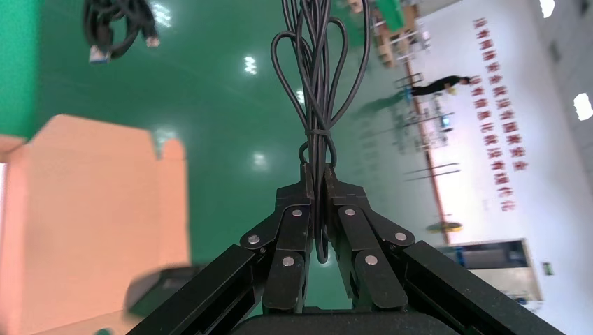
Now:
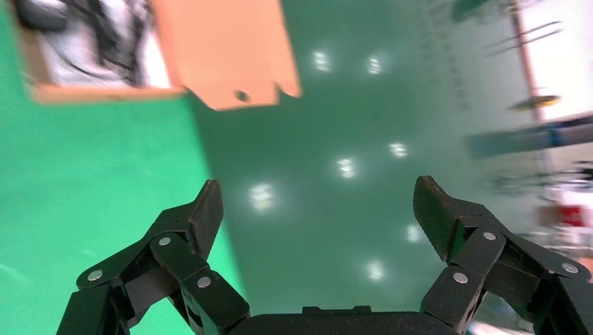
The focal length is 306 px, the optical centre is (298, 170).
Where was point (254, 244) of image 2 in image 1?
out of view
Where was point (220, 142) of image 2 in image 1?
out of view
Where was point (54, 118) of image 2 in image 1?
out of view
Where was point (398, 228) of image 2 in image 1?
out of view
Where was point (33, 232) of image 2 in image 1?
out of view
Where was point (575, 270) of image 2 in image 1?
on the gripper
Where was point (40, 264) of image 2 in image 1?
out of view
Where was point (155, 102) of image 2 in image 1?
out of view
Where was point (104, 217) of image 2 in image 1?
out of view
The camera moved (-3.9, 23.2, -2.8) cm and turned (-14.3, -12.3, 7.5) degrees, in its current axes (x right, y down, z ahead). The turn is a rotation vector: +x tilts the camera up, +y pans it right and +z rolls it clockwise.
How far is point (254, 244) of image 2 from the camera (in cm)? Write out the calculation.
Match in image 1: out of view, so can't triangulate
Depth by eye ≈ 55.5 cm
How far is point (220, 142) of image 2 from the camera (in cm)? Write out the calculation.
Match in image 1: out of view, so can't triangulate
Depth by eye ≈ 54.0 cm
